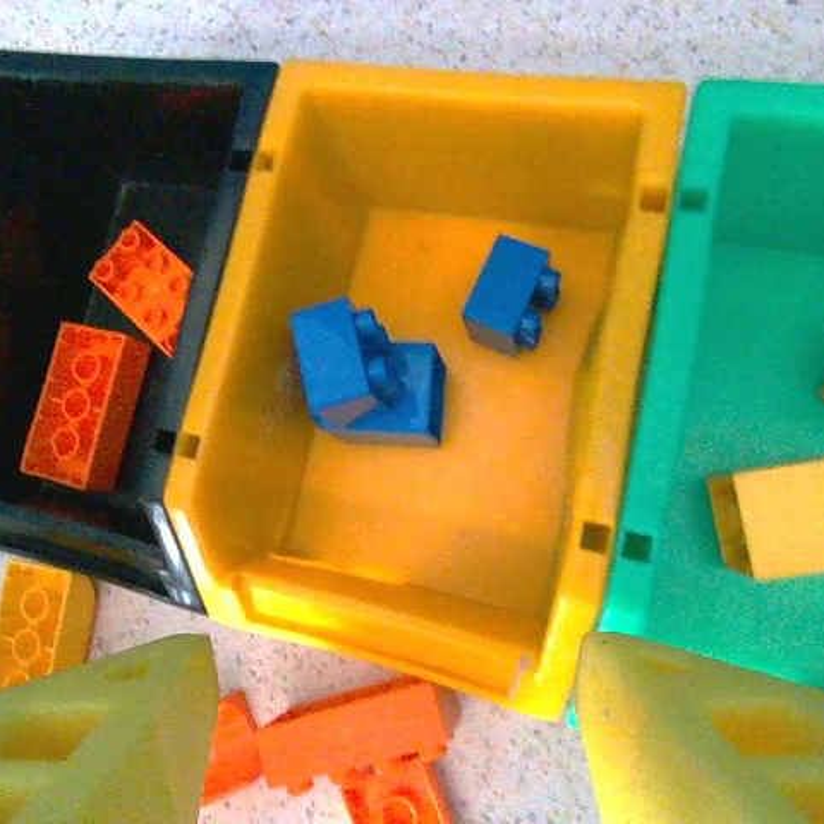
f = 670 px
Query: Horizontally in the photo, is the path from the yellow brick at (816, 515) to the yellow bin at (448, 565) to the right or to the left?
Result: left
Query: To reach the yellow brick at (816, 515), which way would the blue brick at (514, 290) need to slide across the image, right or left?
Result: right
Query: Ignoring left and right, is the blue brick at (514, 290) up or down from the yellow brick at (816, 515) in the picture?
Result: up
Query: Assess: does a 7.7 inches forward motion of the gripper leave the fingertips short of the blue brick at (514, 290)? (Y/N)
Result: N
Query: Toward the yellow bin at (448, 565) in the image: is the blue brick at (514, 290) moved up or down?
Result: down
